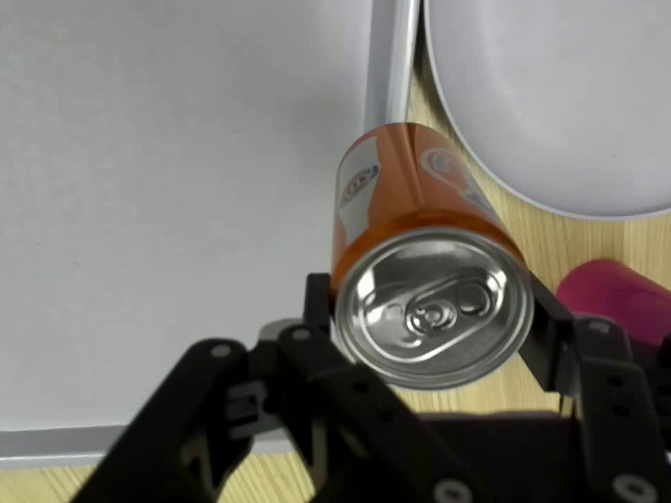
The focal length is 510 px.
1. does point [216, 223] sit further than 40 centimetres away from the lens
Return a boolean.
false
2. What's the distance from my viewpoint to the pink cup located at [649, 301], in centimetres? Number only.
30
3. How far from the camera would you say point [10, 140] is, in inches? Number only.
10
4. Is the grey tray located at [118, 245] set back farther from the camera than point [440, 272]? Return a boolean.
true
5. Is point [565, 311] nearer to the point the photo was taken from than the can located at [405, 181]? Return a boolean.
true
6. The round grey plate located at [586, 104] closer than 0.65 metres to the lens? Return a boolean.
true
